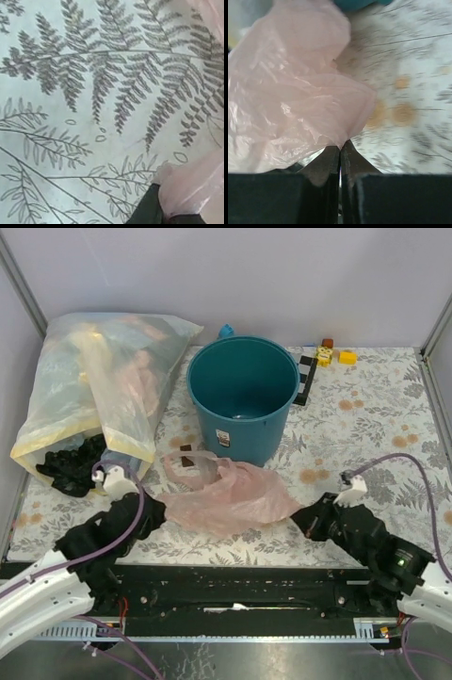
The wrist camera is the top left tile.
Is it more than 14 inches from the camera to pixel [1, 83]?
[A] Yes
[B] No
[B]
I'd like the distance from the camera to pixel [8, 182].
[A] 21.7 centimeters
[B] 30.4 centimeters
[A]
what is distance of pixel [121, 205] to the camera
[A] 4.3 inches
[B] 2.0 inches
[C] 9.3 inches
[C]
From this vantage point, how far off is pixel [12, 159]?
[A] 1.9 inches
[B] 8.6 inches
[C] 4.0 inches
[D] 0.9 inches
[B]
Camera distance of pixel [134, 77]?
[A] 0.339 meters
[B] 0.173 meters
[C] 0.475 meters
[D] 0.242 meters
[D]
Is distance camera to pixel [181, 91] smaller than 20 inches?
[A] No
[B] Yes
[B]
